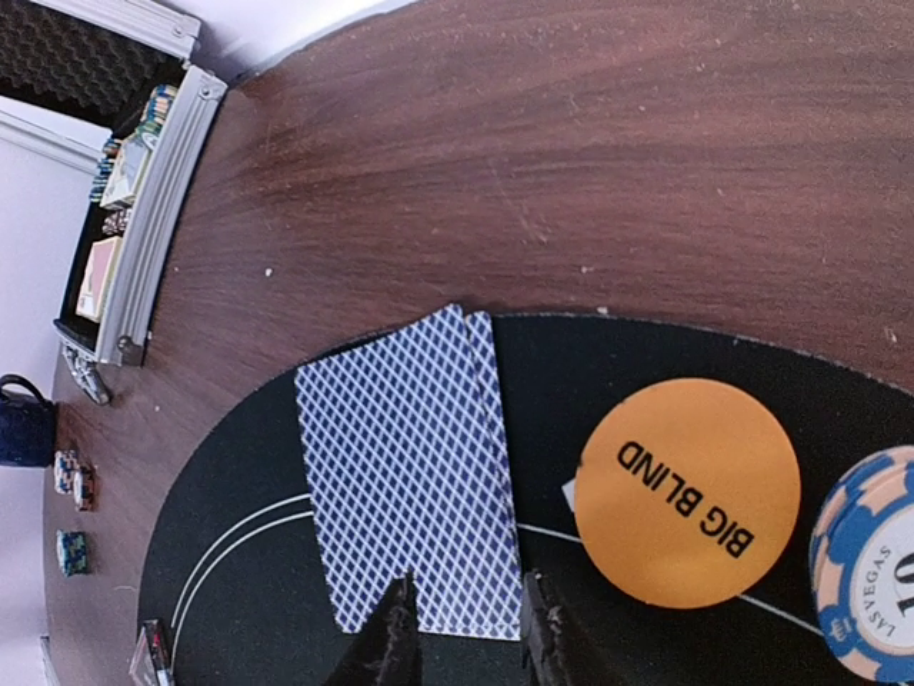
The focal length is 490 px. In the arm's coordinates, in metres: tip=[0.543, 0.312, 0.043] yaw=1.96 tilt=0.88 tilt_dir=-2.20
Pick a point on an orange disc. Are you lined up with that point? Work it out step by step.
Orange disc: at (687, 486)
Spot straight below the gripper: (511, 584)
Gap right in the picture ~ 0.042 m
Gap up in the picture ~ 0.022 m
Picture right, in the arm's axes = (cos(yaw), sin(yaw)) = (cos(1.96), sin(1.96)) = (-0.379, 0.925)
Picture up, in the arm's axes = (-sin(yaw), cos(yaw)) = (-0.925, -0.379)
Move = gap right * picture right + gap up * picture up = 0.042 * (-0.379, 0.925) + 0.022 * (-0.925, -0.379) = (-0.036, 0.031) m
Target = tip + move = (0.543, 0.312) + (-0.036, 0.031) = (0.507, 0.343) m
Distance to move = sqrt((-0.036)**2 + 0.031**2) = 0.048 m
Lined up (within 0.02 m)? 0.048 >= 0.02, so no
